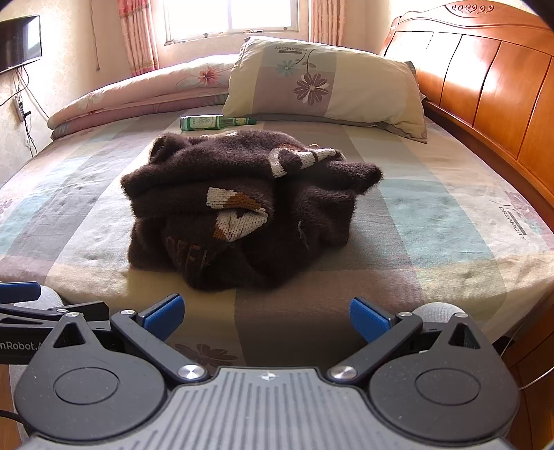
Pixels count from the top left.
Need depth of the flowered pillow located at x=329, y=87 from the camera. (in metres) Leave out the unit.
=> 0.690
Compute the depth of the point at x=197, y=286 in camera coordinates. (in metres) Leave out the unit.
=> 0.305
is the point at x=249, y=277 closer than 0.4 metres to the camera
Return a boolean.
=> True
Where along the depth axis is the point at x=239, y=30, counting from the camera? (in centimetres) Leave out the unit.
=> 202.6
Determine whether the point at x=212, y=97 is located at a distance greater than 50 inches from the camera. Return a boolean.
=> False
